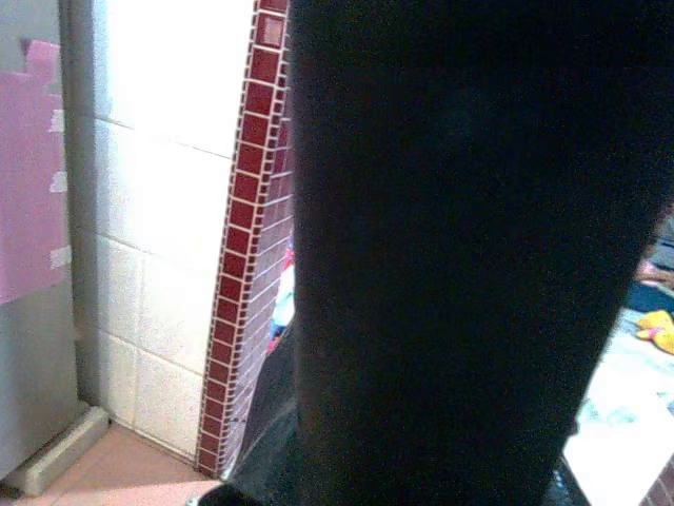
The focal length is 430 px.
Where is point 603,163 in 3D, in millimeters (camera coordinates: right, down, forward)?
(44, -14, 70)

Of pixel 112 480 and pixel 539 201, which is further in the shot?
pixel 112 480

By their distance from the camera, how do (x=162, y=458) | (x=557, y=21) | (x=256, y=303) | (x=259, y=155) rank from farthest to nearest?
(x=162, y=458) → (x=256, y=303) → (x=259, y=155) → (x=557, y=21)

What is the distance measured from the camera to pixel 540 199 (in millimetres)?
71

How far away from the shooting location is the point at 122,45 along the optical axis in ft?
2.294

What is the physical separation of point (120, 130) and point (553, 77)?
816 millimetres

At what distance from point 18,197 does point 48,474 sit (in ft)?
1.877

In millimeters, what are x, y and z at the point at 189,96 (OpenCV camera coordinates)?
(-236, -241, 679)

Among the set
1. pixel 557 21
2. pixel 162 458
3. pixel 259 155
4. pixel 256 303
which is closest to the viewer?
pixel 557 21

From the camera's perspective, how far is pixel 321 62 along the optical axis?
0.072 meters

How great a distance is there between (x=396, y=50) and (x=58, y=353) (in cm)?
95.9

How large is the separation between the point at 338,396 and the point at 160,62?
2.443 ft

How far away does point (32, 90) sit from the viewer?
602 mm

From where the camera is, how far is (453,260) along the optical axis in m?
0.071

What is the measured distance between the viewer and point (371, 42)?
0.069 m

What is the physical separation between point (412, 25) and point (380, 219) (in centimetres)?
3.1

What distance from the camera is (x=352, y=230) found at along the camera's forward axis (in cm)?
7.3

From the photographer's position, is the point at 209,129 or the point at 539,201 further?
the point at 209,129

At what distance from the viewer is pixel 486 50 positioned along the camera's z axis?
0.227 feet

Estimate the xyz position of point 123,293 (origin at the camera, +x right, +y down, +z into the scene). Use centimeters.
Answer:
(-43.3, 9.1, 86.5)

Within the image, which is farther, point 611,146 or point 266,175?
point 266,175

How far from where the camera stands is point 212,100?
66.6 centimetres
